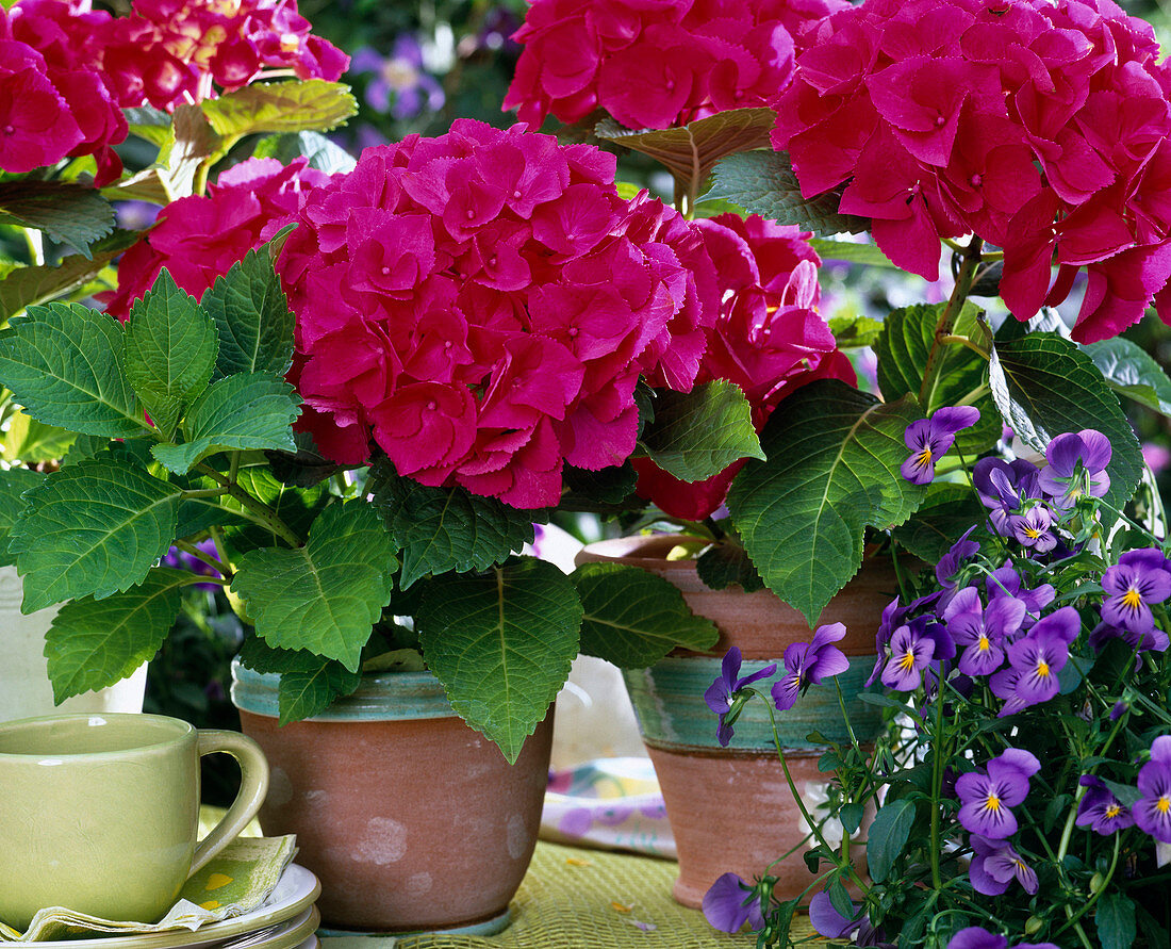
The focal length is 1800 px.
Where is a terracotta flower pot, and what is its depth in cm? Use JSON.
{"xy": [744, 771], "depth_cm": 91.1}
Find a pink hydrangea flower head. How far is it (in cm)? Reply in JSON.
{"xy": [489, 309], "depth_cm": 78.1}
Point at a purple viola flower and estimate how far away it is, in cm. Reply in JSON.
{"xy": [729, 690], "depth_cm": 83.1}
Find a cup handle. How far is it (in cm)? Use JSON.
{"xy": [244, 795], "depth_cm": 80.7}
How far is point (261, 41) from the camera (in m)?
1.01
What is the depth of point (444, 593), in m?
0.84
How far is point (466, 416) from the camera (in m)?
0.77
